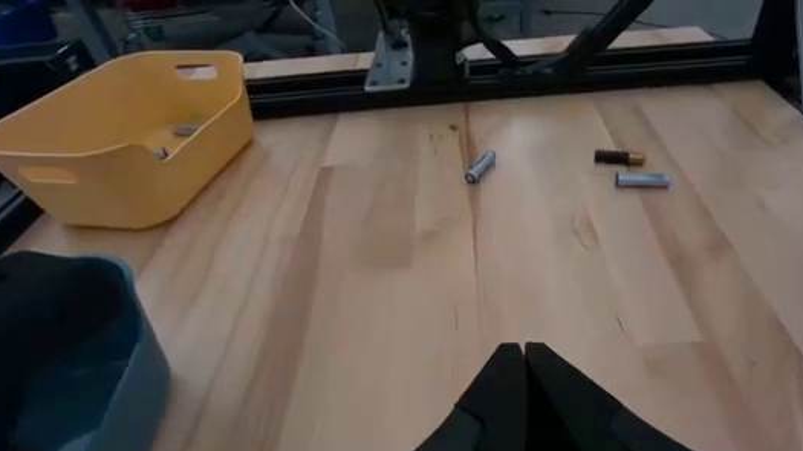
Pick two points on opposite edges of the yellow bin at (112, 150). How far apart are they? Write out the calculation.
True size: about 20.3 cm
Edge pixels: (32, 198), (243, 84)
Size in the image = sqrt((243 - 32)^2 + (198 - 84)^2) = 240 px
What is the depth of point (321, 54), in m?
2.790
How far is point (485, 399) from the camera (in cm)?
7.6
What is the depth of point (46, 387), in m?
0.292
